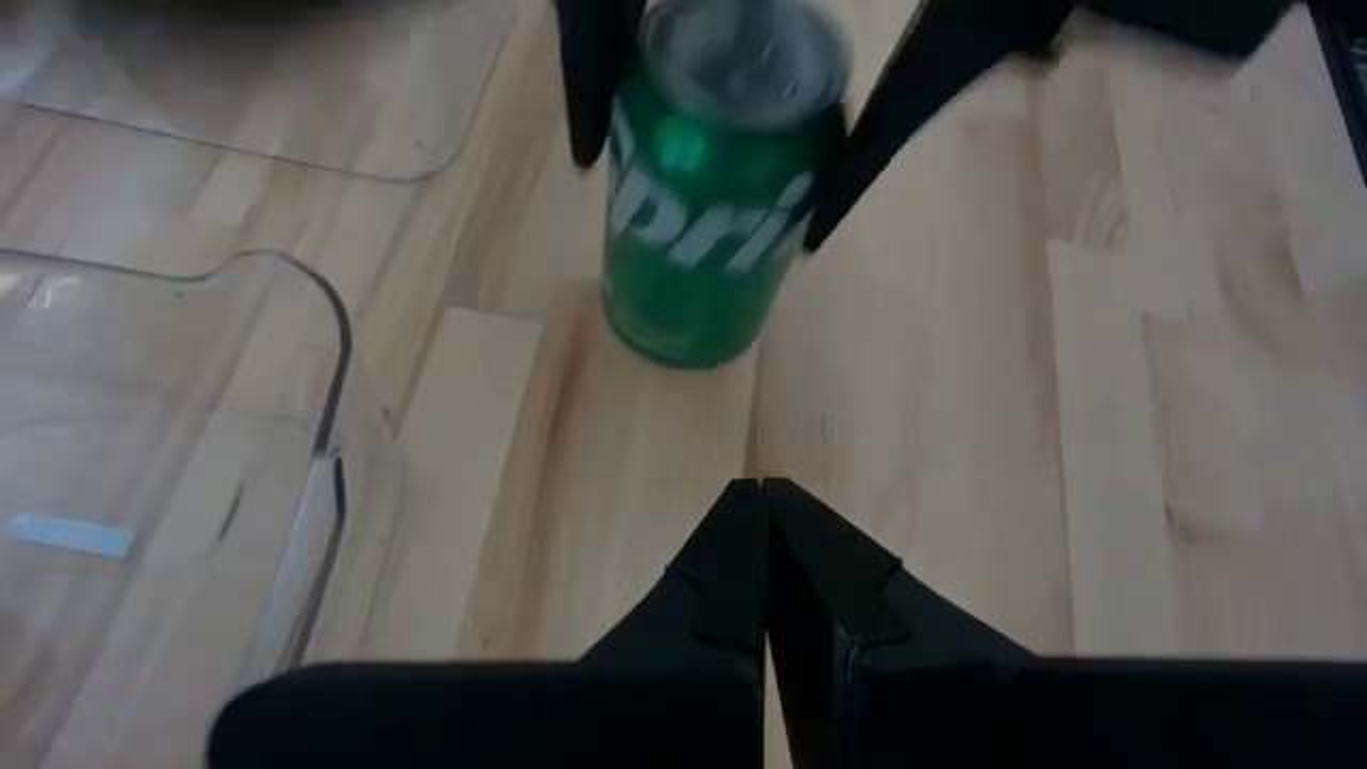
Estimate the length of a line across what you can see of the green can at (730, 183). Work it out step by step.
Physical size: about 5.6 cm
Opposite edges: (611, 174), (809, 189)
Size in pixels = sqrt((809 - 611)^2 + (189 - 174)^2) = 199 px
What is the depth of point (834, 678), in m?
0.066
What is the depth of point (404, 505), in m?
0.259
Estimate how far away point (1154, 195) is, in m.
0.372
